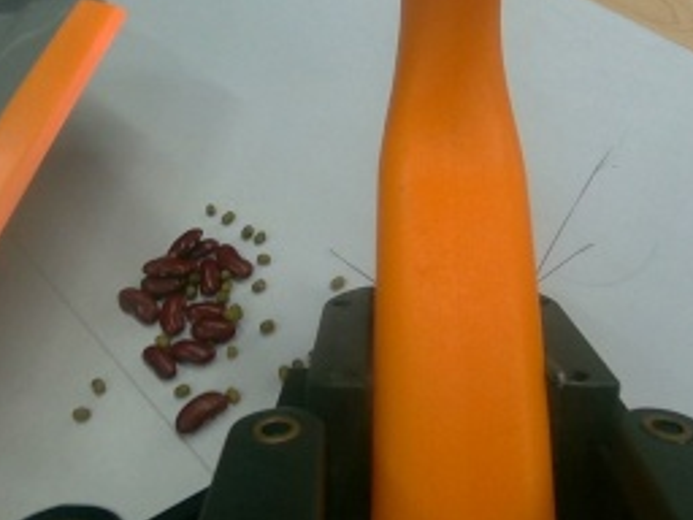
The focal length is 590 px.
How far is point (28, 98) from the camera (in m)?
0.186
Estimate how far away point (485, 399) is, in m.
0.075
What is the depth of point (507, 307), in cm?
8.1
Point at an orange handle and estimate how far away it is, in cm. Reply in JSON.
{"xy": [461, 448], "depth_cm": 7.3}
